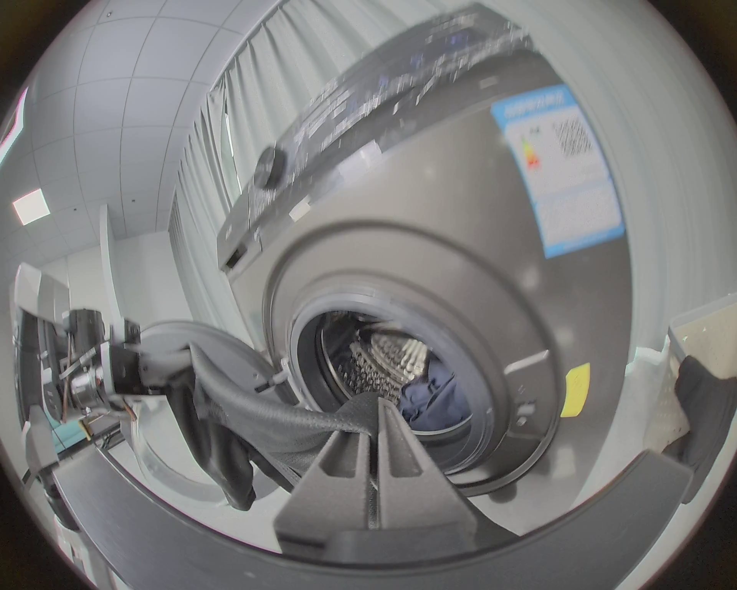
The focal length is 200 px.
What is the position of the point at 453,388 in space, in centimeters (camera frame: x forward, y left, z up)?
(35.2, -16.5, -18.3)

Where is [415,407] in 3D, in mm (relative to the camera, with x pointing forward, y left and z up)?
(389, -100, -244)

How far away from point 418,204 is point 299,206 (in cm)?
13.4

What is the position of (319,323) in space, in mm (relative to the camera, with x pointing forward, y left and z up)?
(341, 86, -50)

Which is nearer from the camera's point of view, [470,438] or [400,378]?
[470,438]

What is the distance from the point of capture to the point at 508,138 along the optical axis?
0.096 metres

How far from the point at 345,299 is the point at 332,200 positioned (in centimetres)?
10.4

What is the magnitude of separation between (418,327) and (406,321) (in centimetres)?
1.3

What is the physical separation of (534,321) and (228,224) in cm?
47.5

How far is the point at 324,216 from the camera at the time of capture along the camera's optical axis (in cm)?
19.4

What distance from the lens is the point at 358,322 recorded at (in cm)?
63.3

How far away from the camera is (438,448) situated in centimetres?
27.7

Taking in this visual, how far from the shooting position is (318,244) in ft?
0.725

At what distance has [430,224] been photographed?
0.146 meters

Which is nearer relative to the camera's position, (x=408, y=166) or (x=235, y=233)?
(x=408, y=166)

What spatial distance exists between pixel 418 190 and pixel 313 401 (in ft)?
1.251

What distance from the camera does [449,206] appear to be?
13.4 cm

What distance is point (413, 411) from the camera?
38.7 centimetres

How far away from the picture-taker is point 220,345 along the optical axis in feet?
1.005

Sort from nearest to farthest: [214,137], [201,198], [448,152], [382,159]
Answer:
[448,152], [382,159], [214,137], [201,198]

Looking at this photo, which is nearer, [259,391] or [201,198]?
[259,391]

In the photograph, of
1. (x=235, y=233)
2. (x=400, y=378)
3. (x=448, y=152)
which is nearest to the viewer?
(x=448, y=152)

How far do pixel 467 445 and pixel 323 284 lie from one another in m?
0.266
